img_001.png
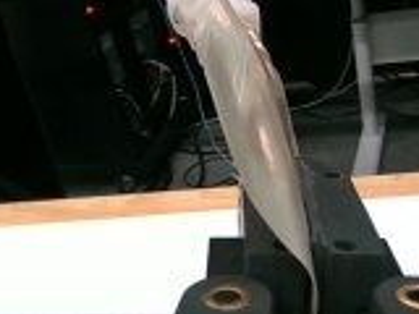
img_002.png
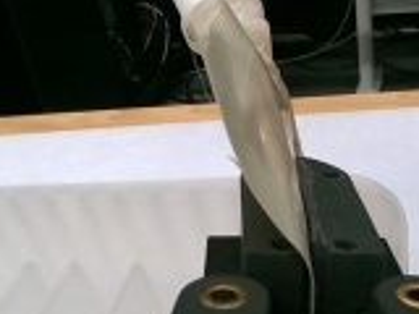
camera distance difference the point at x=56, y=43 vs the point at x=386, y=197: 1.38 m
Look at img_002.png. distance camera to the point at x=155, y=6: 1.99 m
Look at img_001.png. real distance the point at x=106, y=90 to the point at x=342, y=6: 0.82 m
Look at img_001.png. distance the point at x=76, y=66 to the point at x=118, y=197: 1.16 m
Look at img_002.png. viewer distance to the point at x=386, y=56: 1.93 m
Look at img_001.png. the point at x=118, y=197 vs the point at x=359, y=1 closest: the point at x=118, y=197
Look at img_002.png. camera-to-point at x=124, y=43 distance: 1.89 m
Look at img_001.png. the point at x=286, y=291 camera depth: 0.08 m
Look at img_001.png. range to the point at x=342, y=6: 1.88 m
